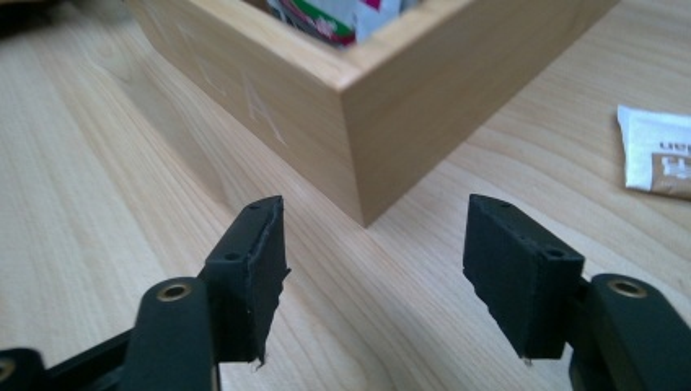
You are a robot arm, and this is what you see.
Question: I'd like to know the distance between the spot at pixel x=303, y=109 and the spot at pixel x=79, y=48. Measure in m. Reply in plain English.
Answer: The spot at pixel x=303, y=109 and the spot at pixel x=79, y=48 sit about 0.268 m from each other.

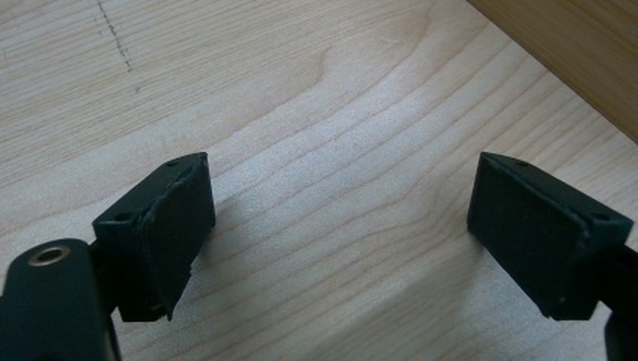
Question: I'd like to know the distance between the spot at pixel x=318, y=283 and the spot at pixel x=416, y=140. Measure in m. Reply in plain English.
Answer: The spot at pixel x=318, y=283 and the spot at pixel x=416, y=140 sit about 0.063 m from each other.

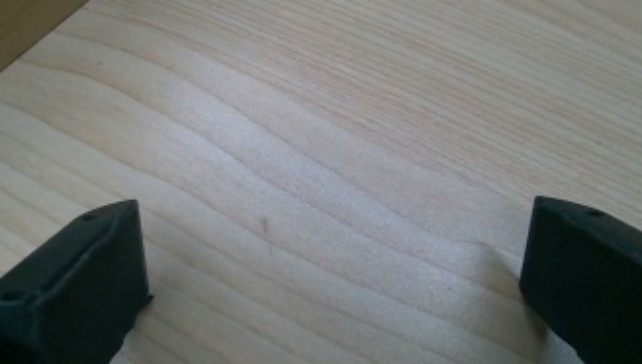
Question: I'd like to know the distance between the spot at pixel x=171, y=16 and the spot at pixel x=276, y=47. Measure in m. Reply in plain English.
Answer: The spot at pixel x=171, y=16 and the spot at pixel x=276, y=47 sit about 0.038 m from each other.

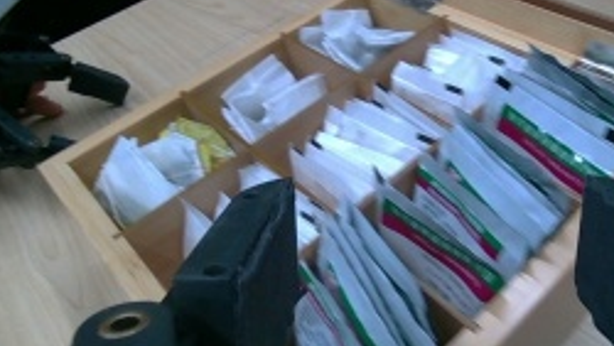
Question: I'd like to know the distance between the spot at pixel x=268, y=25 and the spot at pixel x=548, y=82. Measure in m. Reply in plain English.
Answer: The spot at pixel x=268, y=25 and the spot at pixel x=548, y=82 sit about 0.309 m from each other.

